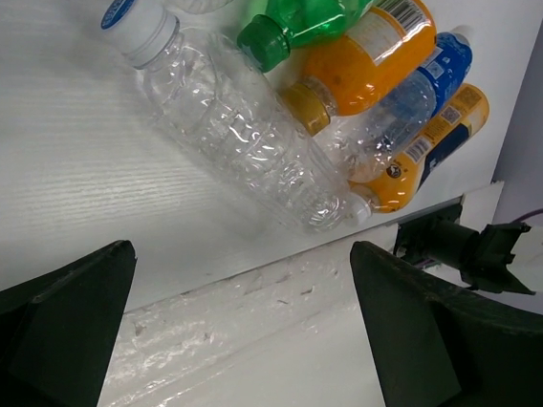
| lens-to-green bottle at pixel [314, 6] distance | 23 cm |
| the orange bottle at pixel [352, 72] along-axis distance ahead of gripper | 15 cm |
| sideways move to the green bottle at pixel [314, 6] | 4 cm to the right |
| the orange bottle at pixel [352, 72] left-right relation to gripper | right |
